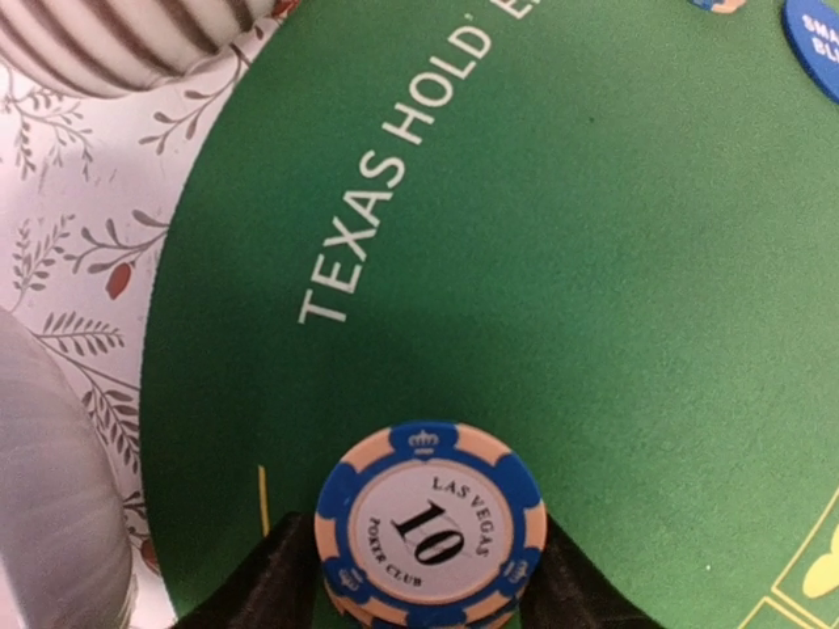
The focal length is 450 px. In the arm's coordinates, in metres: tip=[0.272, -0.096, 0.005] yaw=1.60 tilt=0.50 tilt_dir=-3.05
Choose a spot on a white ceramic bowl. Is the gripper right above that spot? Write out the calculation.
White ceramic bowl: at (66, 547)
Going straight down, the gripper lands at: (417, 534)
Offset right in the picture ≈ -0.057 m
Offset up in the picture ≈ 0.010 m, after correcting for the viewing angle (in raw pixels, the point is below the landing spot)
Picture right, in the arm's axes = (cos(yaw), sin(yaw)) = (cos(1.60), sin(1.60)) = (-0.029, 1.000)
Picture up, in the arm's axes = (-sin(yaw), cos(yaw)) = (-1.000, -0.029)
Move = offset right · picture right + offset up · picture up = -0.057 · (-0.029, 1.000) + 0.010 · (-1.000, -0.029) = (-0.008, -0.057) m
Target = tip + move = (0.272, -0.096) + (-0.008, -0.057) = (0.264, -0.153) m
Distance to move = √((-0.008)² + (-0.057)²) = 0.058 m
Lined up (within 0.02 m)? 0.058 ≥ 0.02, so no
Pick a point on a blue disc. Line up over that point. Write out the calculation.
Blue disc: at (433, 518)
Going straight down, the gripper lands at: (417, 534)
Offset right in the picture ≈ 0.003 m
Offset up in the picture ≈ 0.016 m
Picture right, in the arm's axes = (cos(yaw), sin(yaw)) = (cos(1.60), sin(1.60)) = (-0.029, 1.000)
Picture up, in the arm's axes = (-sin(yaw), cos(yaw)) = (-1.000, -0.029)
Move = offset right · picture right + offset up · picture up = 0.003 · (-0.029, 1.000) + 0.016 · (-1.000, -0.029) = (-0.016, 0.003) m
Target = tip + move = (0.272, -0.096) + (-0.016, 0.003) = (0.256, -0.093) m
Distance to move = √((-0.016)² + 0.003²) = 0.016 m
Lined up to begin with (within 0.02 m)? 0.016 < 0.02, so yes
